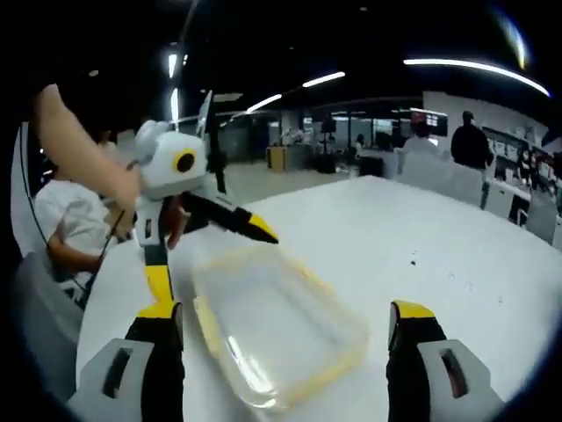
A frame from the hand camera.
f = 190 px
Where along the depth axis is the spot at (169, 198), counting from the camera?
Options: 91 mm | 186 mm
186 mm
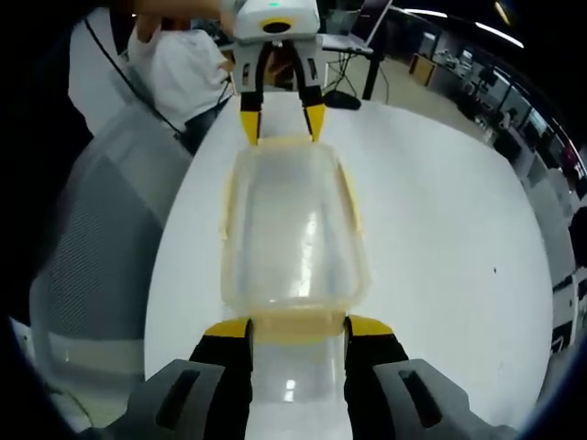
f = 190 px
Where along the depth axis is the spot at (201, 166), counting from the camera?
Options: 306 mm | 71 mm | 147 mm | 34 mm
306 mm
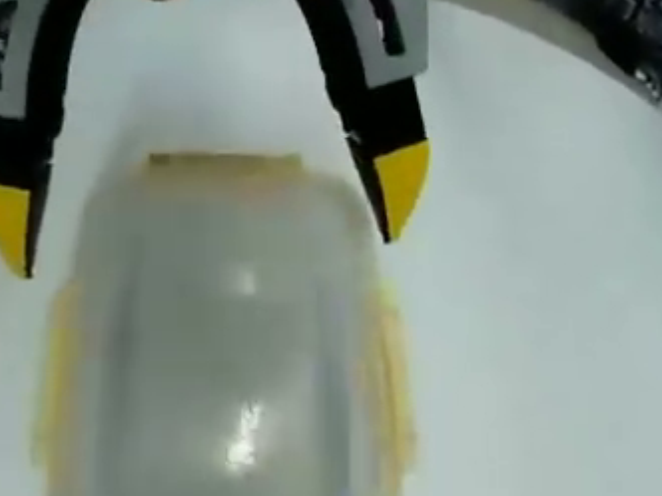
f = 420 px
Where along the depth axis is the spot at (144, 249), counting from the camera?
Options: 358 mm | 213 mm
213 mm
